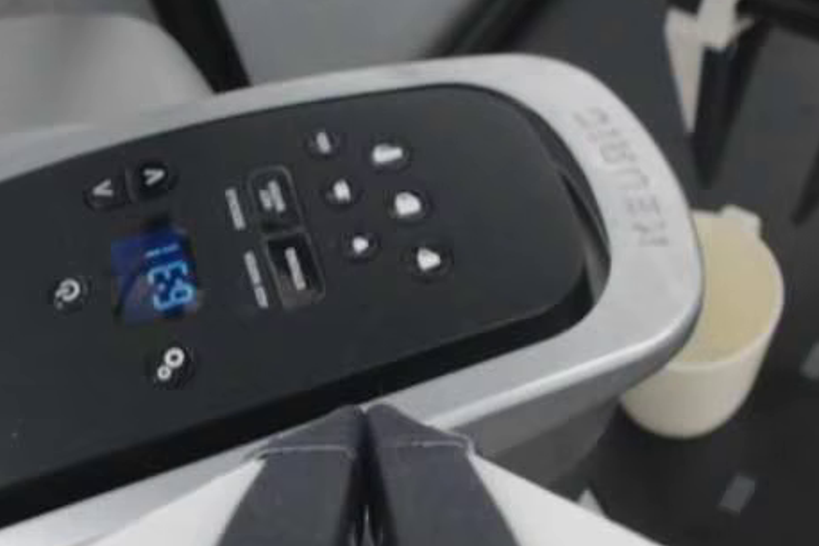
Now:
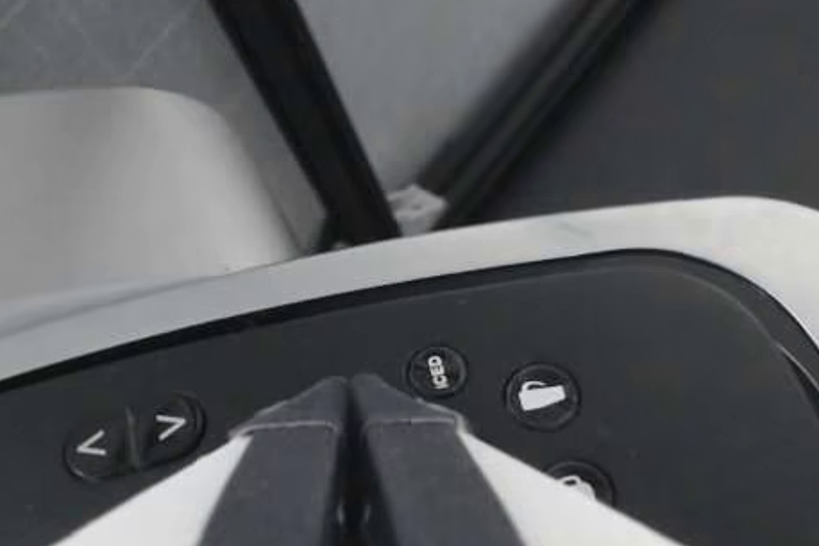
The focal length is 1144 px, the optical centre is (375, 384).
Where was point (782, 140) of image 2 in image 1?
hidden
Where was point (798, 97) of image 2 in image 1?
hidden
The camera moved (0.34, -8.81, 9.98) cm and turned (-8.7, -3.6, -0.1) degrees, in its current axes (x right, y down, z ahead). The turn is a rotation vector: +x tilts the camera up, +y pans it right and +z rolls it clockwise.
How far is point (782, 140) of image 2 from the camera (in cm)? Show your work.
Same point in image 1: hidden, so can't triangulate
Estimated depth ≈ 47.7 cm
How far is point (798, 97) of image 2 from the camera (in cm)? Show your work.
Same point in image 1: hidden, so can't triangulate
Estimated depth ≈ 48.0 cm
